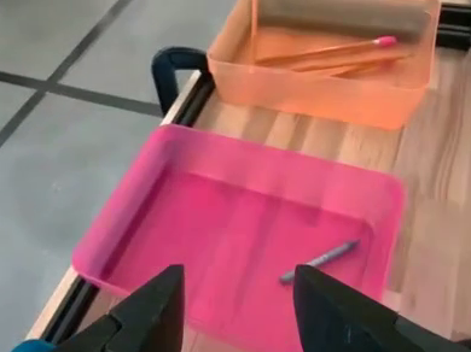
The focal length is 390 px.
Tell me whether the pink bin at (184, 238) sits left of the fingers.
Yes
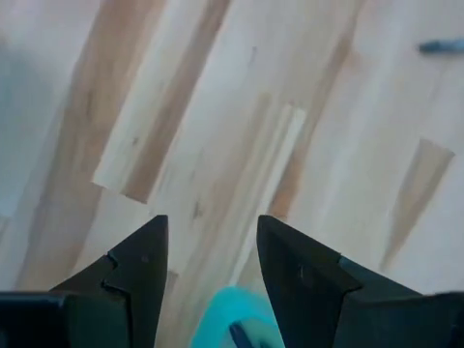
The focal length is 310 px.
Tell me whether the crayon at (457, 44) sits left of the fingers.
No
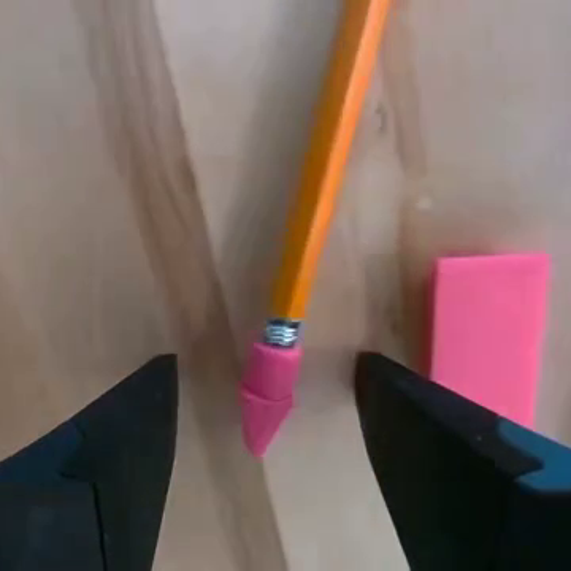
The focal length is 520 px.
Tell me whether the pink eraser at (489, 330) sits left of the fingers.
No
